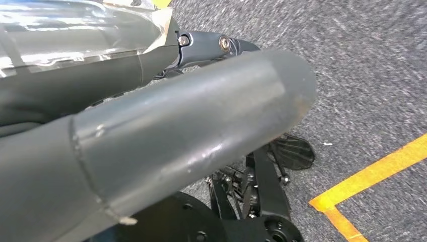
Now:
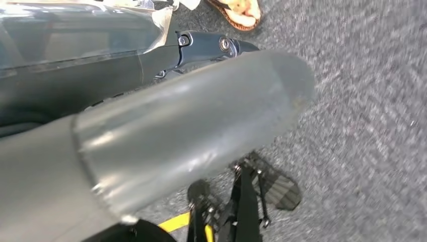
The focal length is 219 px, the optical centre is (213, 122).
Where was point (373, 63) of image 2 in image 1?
out of view
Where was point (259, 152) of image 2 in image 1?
hidden
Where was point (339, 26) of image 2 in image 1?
out of view
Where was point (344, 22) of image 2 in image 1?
out of view
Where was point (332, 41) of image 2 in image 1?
out of view
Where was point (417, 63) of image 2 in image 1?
out of view
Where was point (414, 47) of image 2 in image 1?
out of view
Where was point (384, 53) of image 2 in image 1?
out of view
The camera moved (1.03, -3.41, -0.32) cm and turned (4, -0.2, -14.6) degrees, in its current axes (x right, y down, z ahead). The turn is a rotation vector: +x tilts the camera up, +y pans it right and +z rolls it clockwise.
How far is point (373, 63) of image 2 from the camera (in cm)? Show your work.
Match in image 1: out of view, so can't triangulate
Estimated depth ≈ 47.9 cm
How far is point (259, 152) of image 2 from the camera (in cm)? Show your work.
Match in image 1: hidden, so can't triangulate
Estimated depth ≈ 63.6 cm
